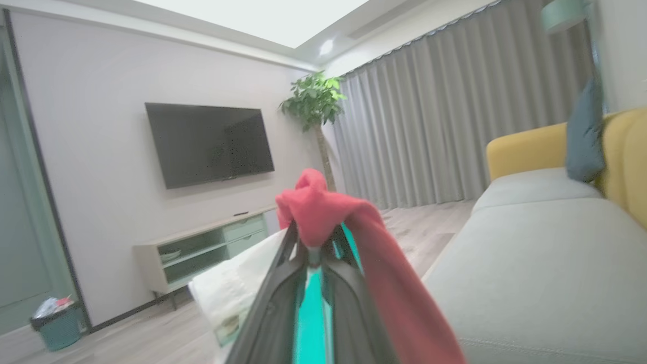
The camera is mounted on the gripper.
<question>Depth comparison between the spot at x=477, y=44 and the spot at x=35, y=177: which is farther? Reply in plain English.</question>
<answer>That's the spot at x=477, y=44.</answer>
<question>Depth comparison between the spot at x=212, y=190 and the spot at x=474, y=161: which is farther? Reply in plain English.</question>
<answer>That's the spot at x=474, y=161.</answer>
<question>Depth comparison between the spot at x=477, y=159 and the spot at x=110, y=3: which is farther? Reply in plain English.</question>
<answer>That's the spot at x=477, y=159.</answer>
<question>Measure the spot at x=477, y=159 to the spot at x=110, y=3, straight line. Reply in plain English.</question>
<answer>3.92 meters</answer>
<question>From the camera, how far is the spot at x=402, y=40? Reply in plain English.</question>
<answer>Its depth is about 3.71 meters.</answer>
